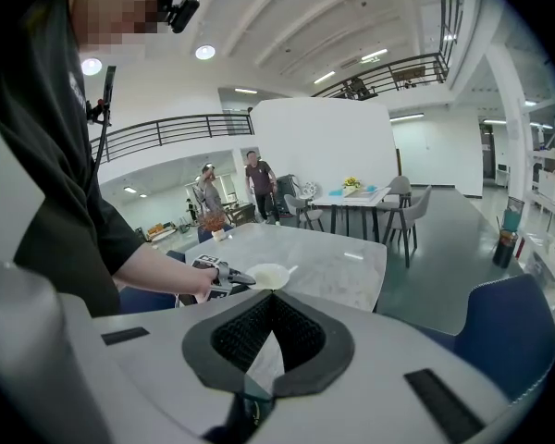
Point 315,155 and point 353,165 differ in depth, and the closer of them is point 353,165.
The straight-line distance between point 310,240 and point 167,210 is 7.5 meters.
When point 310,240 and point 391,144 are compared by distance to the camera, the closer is point 310,240.
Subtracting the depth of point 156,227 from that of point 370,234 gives -3.4 meters.
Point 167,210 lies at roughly 5.7 meters from the camera.
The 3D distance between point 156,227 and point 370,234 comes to 8.0 meters.
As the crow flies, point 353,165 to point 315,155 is 1.0 meters.
